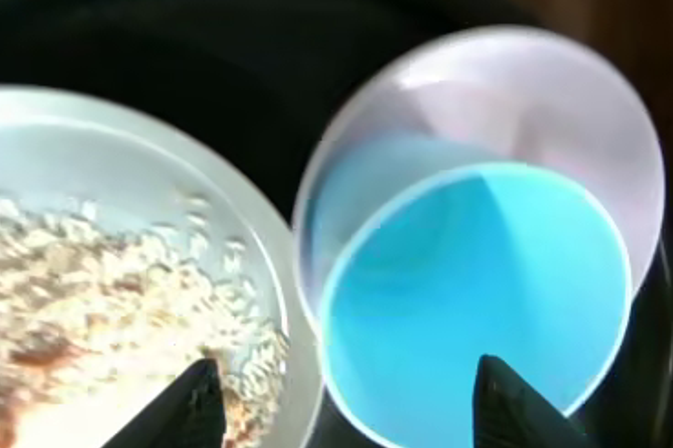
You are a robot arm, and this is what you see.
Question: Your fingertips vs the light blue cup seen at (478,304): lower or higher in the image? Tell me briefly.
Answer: The fingertips are lower in the image.

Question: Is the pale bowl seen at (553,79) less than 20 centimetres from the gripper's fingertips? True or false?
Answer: True

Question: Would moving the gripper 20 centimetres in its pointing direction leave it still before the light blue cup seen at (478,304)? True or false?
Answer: False

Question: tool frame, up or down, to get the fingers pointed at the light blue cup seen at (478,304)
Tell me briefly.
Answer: It's down in the gripper's frame.

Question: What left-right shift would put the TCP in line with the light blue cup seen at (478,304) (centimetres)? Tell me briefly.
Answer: It's 4.0 centimetres right.

